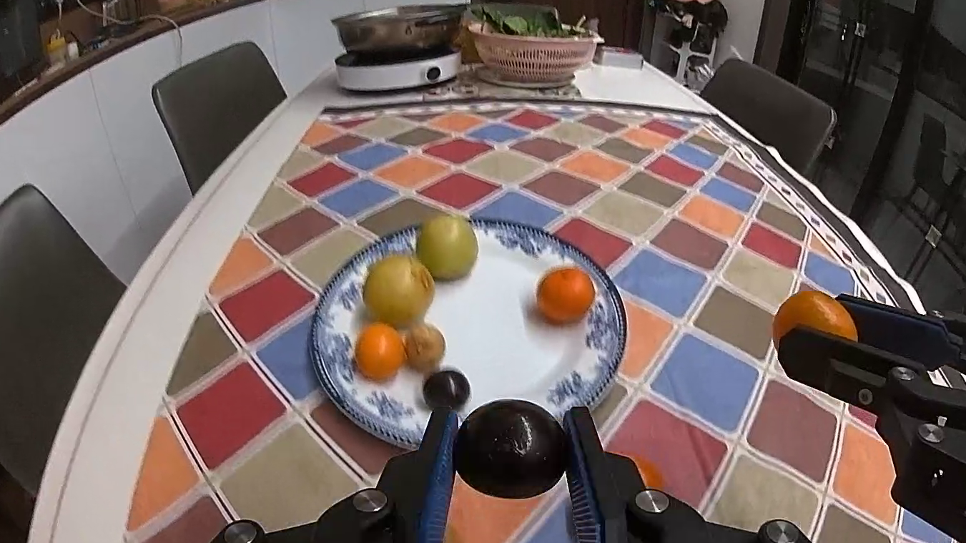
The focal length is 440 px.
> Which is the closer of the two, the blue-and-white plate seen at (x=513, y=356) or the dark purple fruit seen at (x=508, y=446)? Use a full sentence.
The nearer to the camera, of the blue-and-white plate seen at (x=513, y=356) and the dark purple fruit seen at (x=508, y=446), is the dark purple fruit.
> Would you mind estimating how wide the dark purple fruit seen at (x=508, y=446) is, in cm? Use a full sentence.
The estimated width of the dark purple fruit seen at (x=508, y=446) is 2.8 centimeters.
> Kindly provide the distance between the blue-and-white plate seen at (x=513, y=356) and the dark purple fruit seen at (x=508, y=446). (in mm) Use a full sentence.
The 3D distance between the blue-and-white plate seen at (x=513, y=356) and the dark purple fruit seen at (x=508, y=446) comes to 183 millimeters.
